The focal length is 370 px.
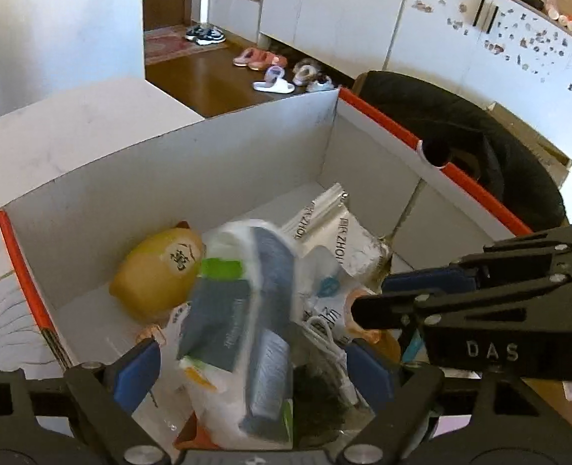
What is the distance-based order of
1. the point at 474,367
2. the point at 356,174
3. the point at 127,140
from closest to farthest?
the point at 474,367 → the point at 356,174 → the point at 127,140

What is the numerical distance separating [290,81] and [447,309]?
7.487ft

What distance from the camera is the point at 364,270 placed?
25.5 centimetres

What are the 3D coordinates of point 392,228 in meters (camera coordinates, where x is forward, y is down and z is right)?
(0.329, -0.004, 0.096)

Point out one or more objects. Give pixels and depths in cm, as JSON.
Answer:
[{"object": "yellow plush toy", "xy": [153, 272], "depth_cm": 22.4}]

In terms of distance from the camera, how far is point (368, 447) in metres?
0.061

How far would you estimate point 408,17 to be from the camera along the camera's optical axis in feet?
5.045

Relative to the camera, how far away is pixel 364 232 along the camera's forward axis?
26.6 centimetres

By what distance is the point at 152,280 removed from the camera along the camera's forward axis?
22.2 centimetres

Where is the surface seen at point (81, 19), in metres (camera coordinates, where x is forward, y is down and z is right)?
(0.881, -0.668, -0.604)

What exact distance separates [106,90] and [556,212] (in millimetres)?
656

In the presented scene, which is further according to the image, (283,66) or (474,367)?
(283,66)

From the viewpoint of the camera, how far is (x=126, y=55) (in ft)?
3.545

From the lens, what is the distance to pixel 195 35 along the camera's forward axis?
2.466 m

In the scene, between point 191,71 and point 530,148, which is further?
point 191,71

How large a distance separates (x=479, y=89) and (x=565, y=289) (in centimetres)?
170.0

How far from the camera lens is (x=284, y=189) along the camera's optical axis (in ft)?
1.159

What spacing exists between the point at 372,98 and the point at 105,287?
51.9cm
